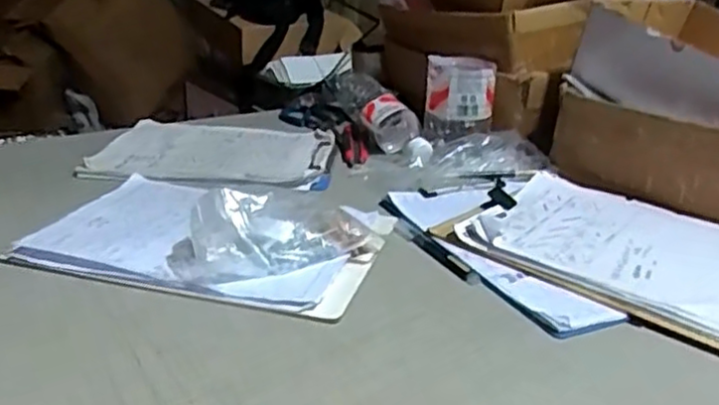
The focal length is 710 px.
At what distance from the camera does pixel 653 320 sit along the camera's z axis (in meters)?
0.593

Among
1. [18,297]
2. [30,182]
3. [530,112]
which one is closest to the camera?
[18,297]

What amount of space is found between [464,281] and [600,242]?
0.160m

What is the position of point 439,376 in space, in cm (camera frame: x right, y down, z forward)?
(5.8, 12.6, 51.0)

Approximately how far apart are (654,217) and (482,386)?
1.250ft

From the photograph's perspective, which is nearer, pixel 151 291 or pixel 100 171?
pixel 151 291

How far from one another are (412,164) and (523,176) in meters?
0.139

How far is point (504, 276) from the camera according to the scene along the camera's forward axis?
0.655 meters

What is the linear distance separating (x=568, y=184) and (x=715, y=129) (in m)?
0.174

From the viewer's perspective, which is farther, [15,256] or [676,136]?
[676,136]

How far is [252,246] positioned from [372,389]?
0.194m

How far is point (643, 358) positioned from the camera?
1.788 feet

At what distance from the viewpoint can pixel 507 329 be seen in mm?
575

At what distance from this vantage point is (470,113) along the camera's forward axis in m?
0.986

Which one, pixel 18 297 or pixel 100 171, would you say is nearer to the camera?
pixel 18 297

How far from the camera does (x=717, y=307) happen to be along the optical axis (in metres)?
0.605

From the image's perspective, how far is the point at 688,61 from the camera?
0.778 m

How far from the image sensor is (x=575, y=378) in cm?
51.7

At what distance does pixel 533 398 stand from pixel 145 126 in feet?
2.502

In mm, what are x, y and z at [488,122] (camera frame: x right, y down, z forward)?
(180, -112, 986)

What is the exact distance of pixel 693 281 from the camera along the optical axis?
2.115ft

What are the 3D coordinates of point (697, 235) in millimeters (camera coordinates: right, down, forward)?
(355, 35, 742)

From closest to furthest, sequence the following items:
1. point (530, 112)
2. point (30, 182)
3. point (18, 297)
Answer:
point (18, 297), point (30, 182), point (530, 112)
